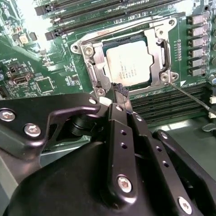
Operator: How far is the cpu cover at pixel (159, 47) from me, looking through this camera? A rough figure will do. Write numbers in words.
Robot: seventeen centimetres
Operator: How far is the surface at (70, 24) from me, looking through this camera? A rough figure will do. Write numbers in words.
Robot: sixteen centimetres
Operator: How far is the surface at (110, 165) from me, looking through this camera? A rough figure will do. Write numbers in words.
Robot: seven centimetres
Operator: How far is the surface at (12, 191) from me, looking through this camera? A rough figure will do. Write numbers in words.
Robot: six centimetres
